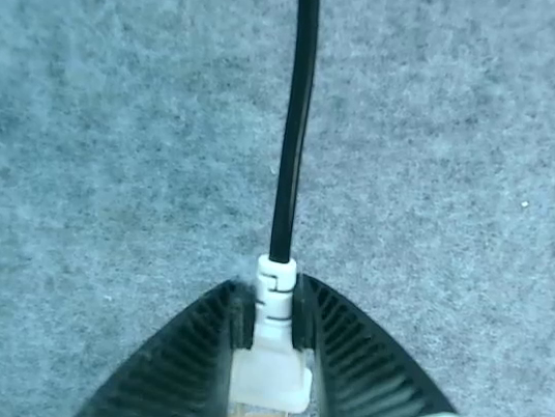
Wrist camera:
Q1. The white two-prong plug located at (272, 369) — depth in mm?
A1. Close to 127 mm.

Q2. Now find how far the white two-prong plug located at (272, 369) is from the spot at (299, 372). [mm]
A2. Estimated: 7 mm.

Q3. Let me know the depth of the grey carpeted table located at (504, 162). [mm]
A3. I'd say 146 mm.

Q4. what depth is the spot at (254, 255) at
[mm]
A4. 152 mm.

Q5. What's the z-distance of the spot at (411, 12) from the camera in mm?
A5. I'd estimate 138 mm.

